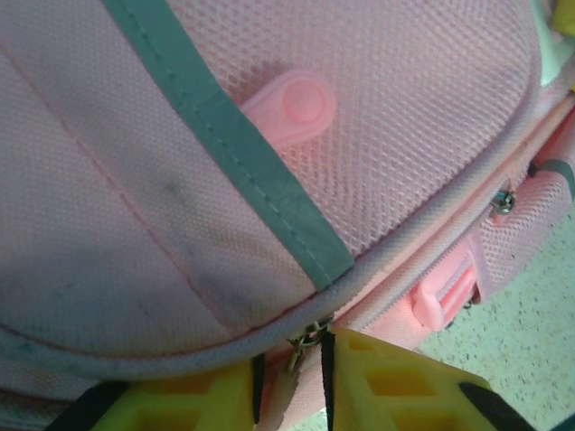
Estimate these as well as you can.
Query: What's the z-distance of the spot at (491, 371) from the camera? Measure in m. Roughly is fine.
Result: 0.25 m.
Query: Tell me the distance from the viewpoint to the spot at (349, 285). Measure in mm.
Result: 71 mm.
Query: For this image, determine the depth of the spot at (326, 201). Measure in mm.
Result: 73 mm.
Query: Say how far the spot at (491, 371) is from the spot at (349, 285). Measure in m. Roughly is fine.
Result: 0.24 m.
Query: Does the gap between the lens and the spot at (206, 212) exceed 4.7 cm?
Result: Yes.
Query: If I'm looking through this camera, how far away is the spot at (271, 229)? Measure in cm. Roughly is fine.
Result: 7 cm.
